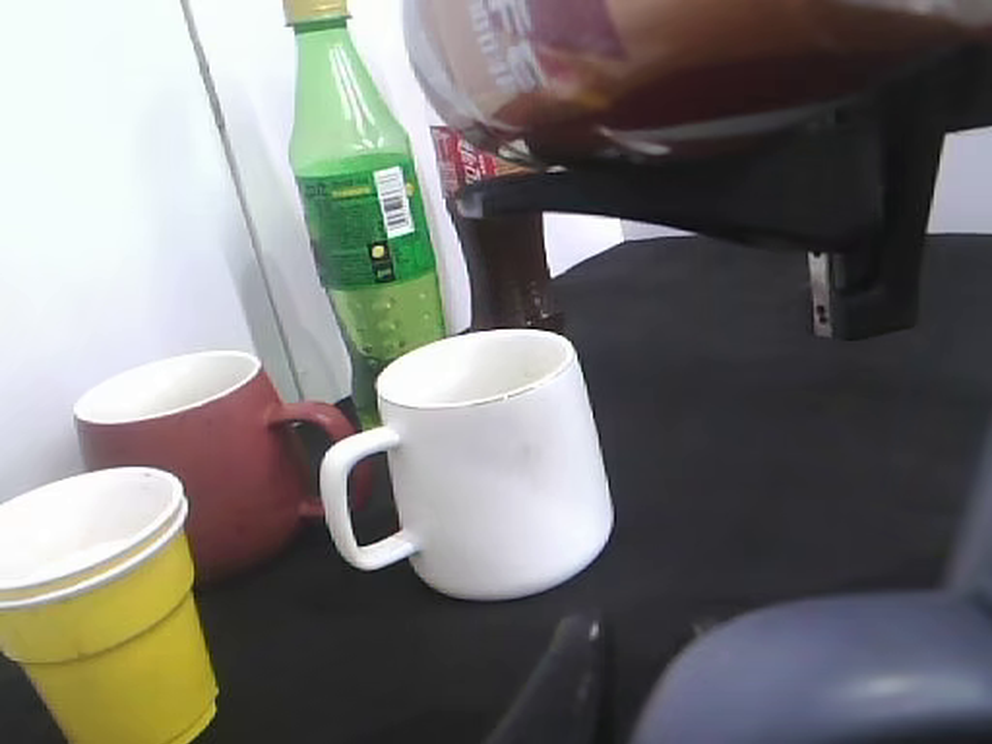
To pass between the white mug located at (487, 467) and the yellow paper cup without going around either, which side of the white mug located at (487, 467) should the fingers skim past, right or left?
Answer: left
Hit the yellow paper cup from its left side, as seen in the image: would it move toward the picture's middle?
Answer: yes
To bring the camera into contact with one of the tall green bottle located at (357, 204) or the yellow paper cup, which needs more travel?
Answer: the tall green bottle
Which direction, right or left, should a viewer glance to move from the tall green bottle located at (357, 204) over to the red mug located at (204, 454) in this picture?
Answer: left
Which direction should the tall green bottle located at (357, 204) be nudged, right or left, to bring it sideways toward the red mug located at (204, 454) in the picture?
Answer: left
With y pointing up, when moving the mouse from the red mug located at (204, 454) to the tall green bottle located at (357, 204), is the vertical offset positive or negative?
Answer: positive
